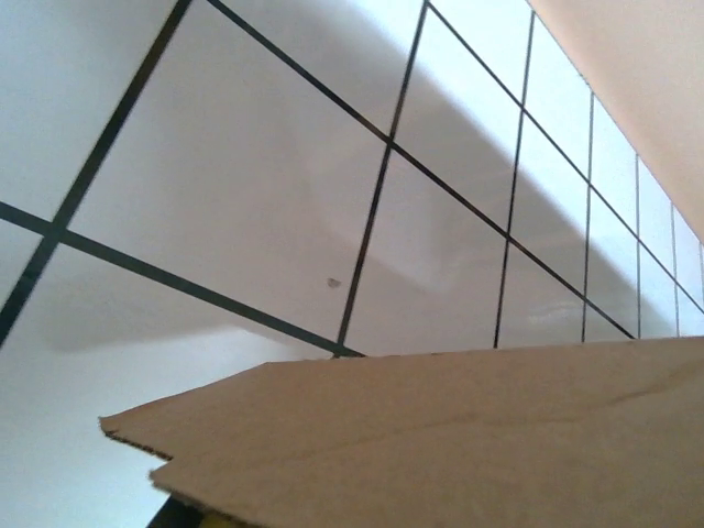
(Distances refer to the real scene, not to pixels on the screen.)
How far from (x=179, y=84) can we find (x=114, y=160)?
3.6 cm

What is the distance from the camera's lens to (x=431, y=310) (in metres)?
0.204

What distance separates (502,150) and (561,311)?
0.112 metres

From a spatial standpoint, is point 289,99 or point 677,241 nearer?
point 289,99

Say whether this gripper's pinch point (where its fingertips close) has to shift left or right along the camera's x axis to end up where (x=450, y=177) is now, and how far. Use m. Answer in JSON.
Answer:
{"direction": "right", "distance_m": 0.051}

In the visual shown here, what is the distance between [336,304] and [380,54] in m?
0.125

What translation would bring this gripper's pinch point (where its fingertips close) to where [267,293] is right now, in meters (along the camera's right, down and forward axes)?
(-0.030, -0.025, 0.058)

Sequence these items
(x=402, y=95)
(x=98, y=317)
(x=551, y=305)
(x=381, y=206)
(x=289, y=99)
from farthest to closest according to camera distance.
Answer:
(x=551, y=305)
(x=402, y=95)
(x=381, y=206)
(x=289, y=99)
(x=98, y=317)

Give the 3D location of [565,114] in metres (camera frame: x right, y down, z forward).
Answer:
(0.168, -0.118, 0.336)

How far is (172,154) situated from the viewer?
138mm

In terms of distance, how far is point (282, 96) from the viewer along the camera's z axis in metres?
0.168

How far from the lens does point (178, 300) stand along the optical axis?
132 millimetres

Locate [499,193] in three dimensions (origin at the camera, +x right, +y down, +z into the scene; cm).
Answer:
(8.9, -4.4, 25.7)

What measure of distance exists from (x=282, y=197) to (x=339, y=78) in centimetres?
6.6

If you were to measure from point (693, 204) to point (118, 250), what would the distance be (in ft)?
2.059

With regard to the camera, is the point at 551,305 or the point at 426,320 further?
the point at 551,305

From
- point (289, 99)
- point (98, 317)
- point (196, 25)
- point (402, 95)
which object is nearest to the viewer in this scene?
point (98, 317)

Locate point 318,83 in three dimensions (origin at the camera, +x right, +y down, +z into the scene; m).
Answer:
(-0.013, -0.077, 0.182)

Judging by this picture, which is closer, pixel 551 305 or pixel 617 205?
pixel 551 305

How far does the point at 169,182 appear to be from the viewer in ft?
0.447

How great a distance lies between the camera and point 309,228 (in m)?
0.167

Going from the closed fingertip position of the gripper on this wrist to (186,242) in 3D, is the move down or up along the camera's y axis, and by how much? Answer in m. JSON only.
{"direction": "up", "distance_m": 0.042}

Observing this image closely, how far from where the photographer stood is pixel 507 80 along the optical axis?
285mm

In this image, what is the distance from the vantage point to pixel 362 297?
0.585ft

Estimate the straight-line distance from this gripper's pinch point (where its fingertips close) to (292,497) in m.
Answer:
0.037

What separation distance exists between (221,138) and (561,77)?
1.003ft

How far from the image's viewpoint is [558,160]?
0.315 metres
